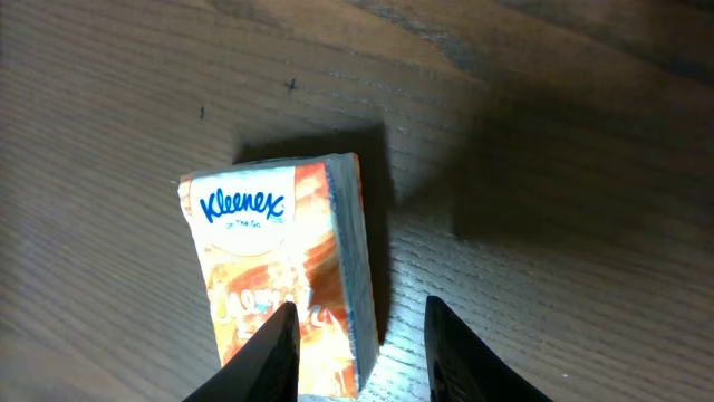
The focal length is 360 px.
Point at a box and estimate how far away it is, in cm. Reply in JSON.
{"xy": [273, 213], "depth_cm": 9.8}
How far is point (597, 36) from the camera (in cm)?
9.5
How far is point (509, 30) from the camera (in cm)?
10.1
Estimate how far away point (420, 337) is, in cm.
12.5
